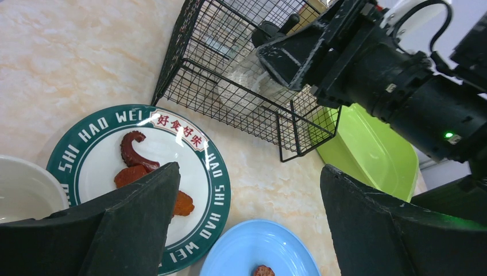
Of the green-rimmed plate located at [85, 165] and the white bowl located at [33, 196], the object located farther from the end-effector's fingertips is the green-rimmed plate.
Relative to the blue plate located at [259, 242], the white bowl located at [33, 196] is on the left in the image.
In terms of distance from the viewer, the white bowl located at [33, 196] is, compared with the blue plate located at [259, 242], closer.
The vertical direction in the picture that takes the white bowl located at [33, 196] to the blue plate located at [259, 242] is down.
